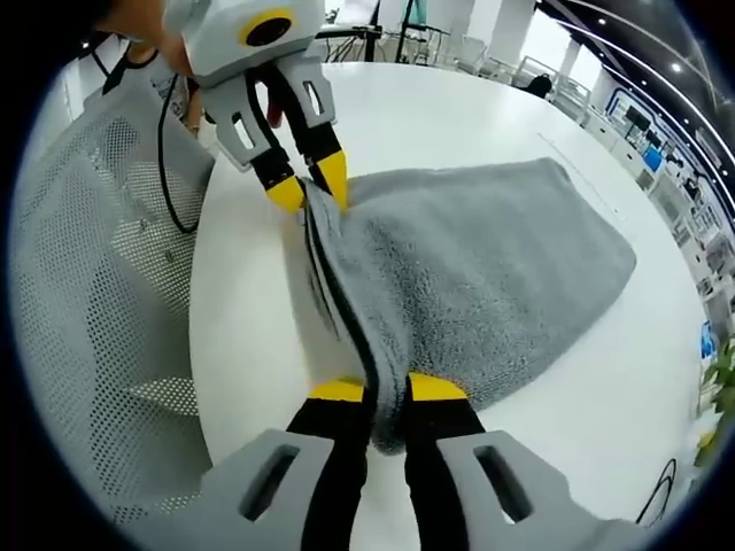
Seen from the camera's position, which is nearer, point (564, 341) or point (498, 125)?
point (564, 341)

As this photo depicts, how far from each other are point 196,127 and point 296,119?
2.659ft

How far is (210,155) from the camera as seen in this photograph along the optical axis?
22.0 cm

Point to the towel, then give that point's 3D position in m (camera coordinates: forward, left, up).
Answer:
(481, 276), at (0.151, -0.067, -0.005)

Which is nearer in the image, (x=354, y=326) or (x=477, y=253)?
(x=354, y=326)

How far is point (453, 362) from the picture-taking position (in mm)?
121

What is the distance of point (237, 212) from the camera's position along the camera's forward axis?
0.176 meters

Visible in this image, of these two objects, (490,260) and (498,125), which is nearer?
(490,260)

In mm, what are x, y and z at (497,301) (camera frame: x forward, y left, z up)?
(142, -75, -21)

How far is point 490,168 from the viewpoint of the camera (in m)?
0.223

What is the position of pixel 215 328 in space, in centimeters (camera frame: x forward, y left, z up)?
(12.6, 10.5, -3.9)

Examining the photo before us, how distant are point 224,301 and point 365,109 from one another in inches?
12.16

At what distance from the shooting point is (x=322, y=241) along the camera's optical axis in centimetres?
13.6

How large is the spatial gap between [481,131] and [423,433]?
0.388 m

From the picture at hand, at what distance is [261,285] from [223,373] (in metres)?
0.063

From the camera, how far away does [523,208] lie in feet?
0.632

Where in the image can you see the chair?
(103, 287)

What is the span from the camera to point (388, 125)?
0.896 ft

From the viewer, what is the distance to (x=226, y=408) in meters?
0.103
